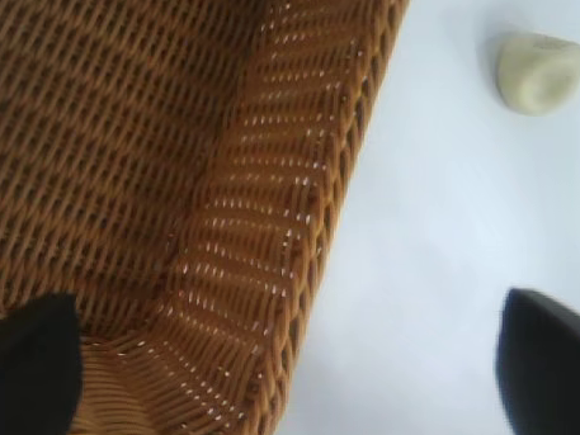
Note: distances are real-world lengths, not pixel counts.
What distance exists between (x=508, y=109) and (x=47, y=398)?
400mm

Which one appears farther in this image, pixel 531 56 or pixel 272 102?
pixel 531 56

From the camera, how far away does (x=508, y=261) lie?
0.450 metres

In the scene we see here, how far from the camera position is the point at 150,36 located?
29.4cm

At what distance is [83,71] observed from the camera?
282 mm

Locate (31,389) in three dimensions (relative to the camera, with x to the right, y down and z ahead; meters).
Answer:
(-0.040, 0.027, 0.104)

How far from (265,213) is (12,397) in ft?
0.600

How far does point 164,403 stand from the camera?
0.252 meters

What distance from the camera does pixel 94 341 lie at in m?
0.282

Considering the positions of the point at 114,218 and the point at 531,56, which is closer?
the point at 114,218

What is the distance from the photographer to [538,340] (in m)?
0.108

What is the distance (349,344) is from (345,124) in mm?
164

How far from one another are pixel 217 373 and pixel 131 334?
0.053 metres

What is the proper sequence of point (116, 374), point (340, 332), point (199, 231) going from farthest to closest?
1. point (340, 332)
2. point (199, 231)
3. point (116, 374)

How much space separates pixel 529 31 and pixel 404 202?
16.5 centimetres

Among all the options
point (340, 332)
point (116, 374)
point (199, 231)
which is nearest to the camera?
point (116, 374)

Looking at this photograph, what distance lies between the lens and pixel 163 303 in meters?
0.301

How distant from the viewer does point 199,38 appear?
307 mm

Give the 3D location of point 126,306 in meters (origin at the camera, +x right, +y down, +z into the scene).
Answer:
(-0.072, 0.039, 0.292)

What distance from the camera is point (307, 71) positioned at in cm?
29.0

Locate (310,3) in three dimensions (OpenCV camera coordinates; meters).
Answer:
(0.010, -0.101, 0.307)

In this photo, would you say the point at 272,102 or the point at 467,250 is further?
the point at 467,250

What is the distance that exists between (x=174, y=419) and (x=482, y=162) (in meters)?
0.279
